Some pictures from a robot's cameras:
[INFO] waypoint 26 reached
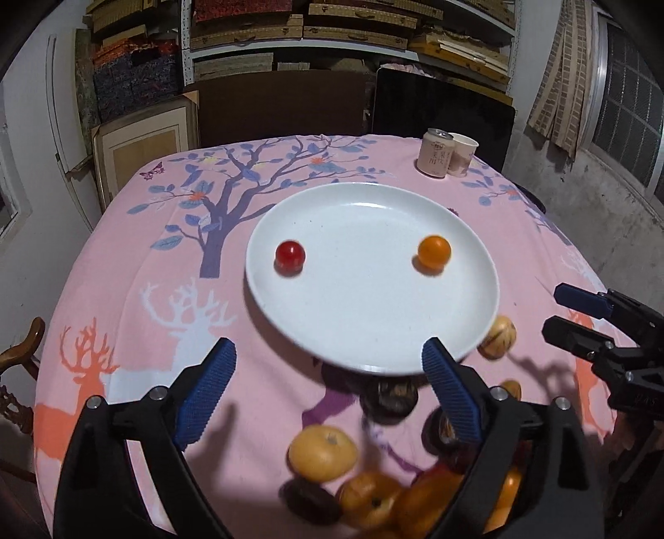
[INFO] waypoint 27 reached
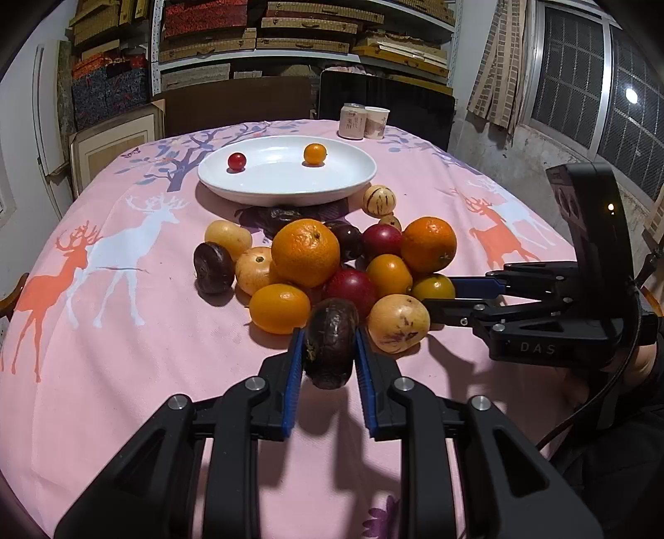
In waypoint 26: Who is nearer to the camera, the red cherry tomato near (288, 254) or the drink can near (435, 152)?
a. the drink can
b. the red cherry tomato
b.
